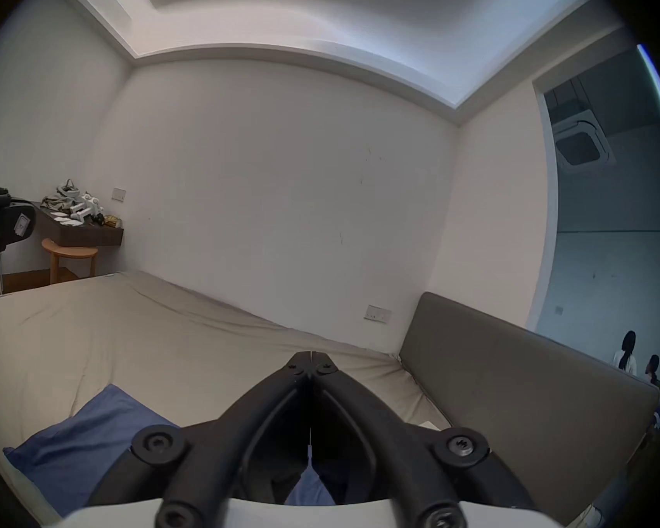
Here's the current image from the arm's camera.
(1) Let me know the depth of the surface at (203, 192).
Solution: It's about 4.1 ft away.
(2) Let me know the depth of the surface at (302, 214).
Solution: It's about 4.4 ft away.
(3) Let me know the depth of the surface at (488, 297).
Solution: It's about 2.9 ft away.
